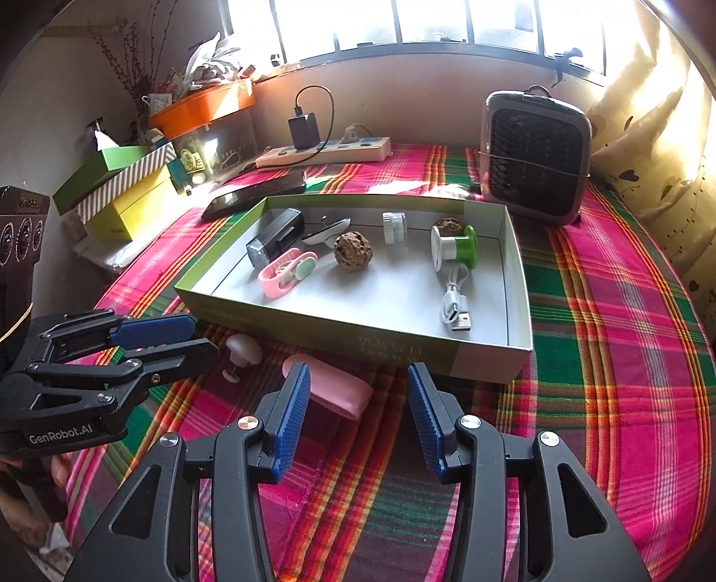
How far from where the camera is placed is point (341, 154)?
416 mm

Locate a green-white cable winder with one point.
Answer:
[452,249]

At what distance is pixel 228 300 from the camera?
160 mm

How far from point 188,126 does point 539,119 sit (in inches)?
24.33

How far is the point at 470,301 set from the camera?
179mm

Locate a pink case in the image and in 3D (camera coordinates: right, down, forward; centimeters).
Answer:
(333,390), at (-1.1, 4.3, 12.8)

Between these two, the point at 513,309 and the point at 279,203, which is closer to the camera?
the point at 513,309

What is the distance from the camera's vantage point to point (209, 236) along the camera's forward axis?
0.313 m

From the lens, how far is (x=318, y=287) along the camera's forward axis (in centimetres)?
21.1

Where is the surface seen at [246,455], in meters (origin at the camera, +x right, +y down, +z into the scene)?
(-0.031, 0.044, 0.064)

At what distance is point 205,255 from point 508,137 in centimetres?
29.7

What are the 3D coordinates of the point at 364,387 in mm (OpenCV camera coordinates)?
(4, 42, 130)

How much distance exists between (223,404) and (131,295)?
0.235 meters

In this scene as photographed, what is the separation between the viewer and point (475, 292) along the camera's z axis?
184 millimetres

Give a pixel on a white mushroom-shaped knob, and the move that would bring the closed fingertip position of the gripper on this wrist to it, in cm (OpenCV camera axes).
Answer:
(244, 352), offset (-6.7, -0.6, 2.3)

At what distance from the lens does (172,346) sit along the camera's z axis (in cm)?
11.3

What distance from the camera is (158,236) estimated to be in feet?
1.190

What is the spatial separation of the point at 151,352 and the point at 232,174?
55.2 cm

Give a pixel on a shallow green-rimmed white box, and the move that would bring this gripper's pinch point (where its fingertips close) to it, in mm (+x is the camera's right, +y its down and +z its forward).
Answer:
(487, 363), offset (64, -5, -5)

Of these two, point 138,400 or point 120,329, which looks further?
point 120,329
